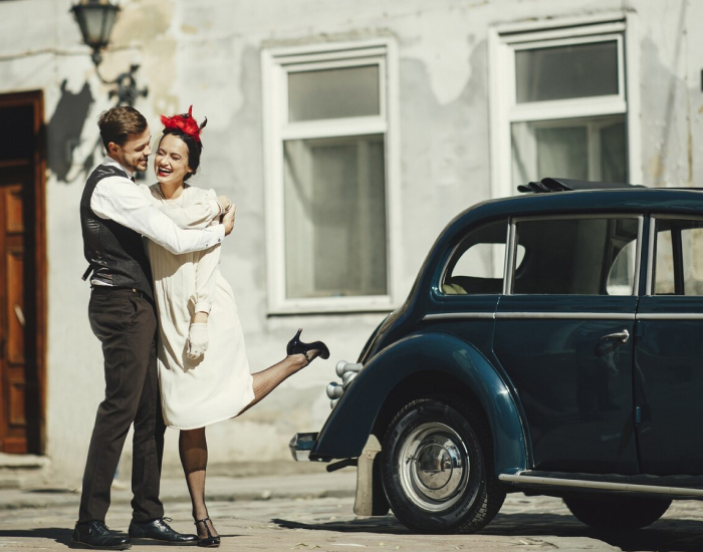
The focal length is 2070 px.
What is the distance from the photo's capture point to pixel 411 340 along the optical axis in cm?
1094

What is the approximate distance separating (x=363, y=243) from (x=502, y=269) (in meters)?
9.10

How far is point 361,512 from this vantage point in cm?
1117

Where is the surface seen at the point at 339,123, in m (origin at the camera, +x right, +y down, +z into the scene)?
(-0.11, -1.47, 19.98)

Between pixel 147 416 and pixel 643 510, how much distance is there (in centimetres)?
300

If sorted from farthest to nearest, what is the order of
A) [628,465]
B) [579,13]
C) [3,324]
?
[3,324] > [579,13] > [628,465]

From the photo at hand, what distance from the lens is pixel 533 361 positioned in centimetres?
1025

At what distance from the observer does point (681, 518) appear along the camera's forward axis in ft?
42.2

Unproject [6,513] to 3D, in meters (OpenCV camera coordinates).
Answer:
(-2.79, 1.92, 16.75)

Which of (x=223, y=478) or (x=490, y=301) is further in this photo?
(x=223, y=478)

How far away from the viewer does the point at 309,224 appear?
20.4 meters

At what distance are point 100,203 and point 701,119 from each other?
27.4 feet

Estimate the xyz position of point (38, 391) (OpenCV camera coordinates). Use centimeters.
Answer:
(-320, 119, 2121)

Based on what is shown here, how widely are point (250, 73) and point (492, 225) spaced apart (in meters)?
9.50

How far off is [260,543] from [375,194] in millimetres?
9800

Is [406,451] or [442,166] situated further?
[442,166]

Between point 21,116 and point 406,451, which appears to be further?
point 21,116

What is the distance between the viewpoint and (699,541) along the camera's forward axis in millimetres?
10806

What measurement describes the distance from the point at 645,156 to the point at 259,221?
420 cm

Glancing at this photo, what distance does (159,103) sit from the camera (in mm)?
20607

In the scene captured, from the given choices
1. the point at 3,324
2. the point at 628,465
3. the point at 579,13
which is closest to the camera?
the point at 628,465

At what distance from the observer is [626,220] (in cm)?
1024

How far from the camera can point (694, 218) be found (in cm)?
985
